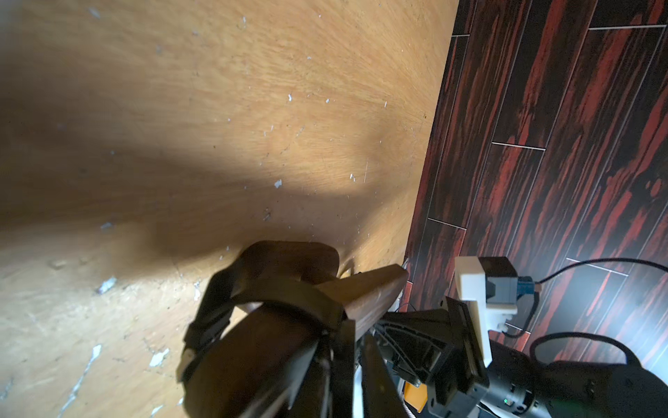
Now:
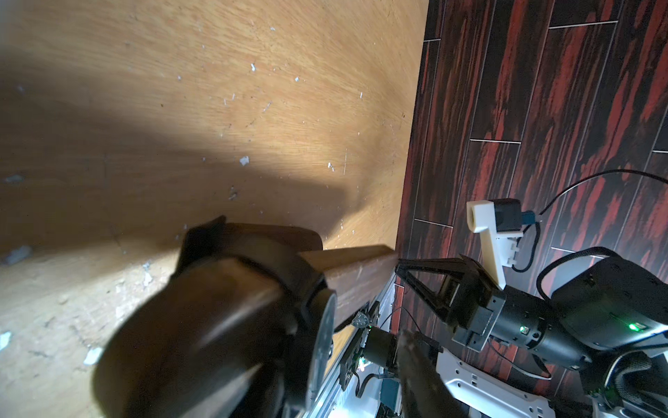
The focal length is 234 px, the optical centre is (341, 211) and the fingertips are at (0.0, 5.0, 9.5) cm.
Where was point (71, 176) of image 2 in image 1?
[145, 217]
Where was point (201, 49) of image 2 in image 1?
[247, 90]
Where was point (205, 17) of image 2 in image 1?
[252, 60]
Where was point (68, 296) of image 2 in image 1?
[140, 314]
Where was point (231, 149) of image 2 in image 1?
[267, 175]
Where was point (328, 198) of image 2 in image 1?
[348, 207]
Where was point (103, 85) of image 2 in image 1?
[170, 138]
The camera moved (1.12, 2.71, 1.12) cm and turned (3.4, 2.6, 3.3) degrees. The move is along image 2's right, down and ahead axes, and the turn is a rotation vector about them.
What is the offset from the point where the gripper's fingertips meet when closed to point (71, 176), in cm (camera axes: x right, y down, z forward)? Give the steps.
Same point in image 1: (145, 217)
Lens distortion: small
With the camera's turn undone = (145, 217) rotated by (-3.4, -2.6, -3.3) degrees = (126, 244)
Shift in y = 244 - 176 = 68 px
Pixels from centre = 244 - 211 = 33 px
Depth = (focal length * move down - pixels from centre * move ahead) / shift = (234 * 2.71 - 33 * 1.12) / 68 = (634.14 - 36.96) / 68 = 597.18 / 68 = 8.8 cm
Right of the camera = (x - centre x) * depth / focal length = (71 - 341) * 8.8 / 234 = -10.2 cm
Down from the camera = (y - centre y) * depth / focal length = (176 - 211) * 8.8 / 234 = -1.3 cm
From the fingertips = (right, down, depth) - fingertips = (-10.2, -1.3, 8.8) - (0.0, 5.0, 9.5) = (-10.2, -6.3, -0.7) cm
Would closing now pinch that exact spot? no
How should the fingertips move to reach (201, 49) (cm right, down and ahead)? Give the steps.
Same point in image 1: (247, 90)
Lens distortion: small
With the camera's turn undone = (247, 90) rotated by (-3.4, -2.6, -3.3) degrees = (231, 111)
Shift in y = 111 - 49 = 62 px
Pixels from centre = 111 - 211 = -100 px
Depth = (focal length * move down - pixels from centre * move ahead) / shift = (234 * 2.71 - (-100) * 1.12) / 62 = (634.14 - (-112)) / 62 = 746.14 / 62 = 12.0 cm
Right of the camera ≈ -7.2 cm
Down from the camera ≈ -7.8 cm
From the fingertips = (right, down, depth) - fingertips = (-7.2, -7.8, 12.0) - (0.0, 5.0, 9.5) = (-7.2, -12.8, 2.5) cm
Would closing now pinch that exact spot? no
